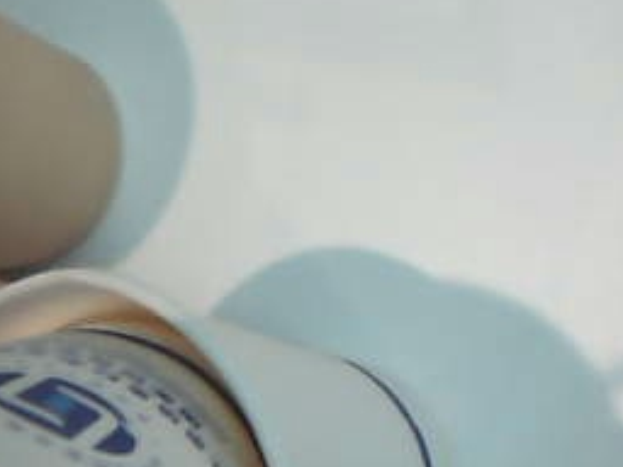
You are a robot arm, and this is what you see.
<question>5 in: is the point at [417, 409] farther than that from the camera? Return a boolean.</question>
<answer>true</answer>
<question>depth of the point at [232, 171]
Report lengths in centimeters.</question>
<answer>I'd say 24.6 cm.</answer>
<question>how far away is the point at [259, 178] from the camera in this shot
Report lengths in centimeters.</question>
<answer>Roughly 24.3 cm.</answer>
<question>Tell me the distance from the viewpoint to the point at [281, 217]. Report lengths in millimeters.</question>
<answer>It's 241 mm away.</answer>
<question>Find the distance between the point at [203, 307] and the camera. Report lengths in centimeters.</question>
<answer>Maybe 24.6 cm.</answer>
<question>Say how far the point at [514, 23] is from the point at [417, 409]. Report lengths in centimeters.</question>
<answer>~8.1 cm</answer>
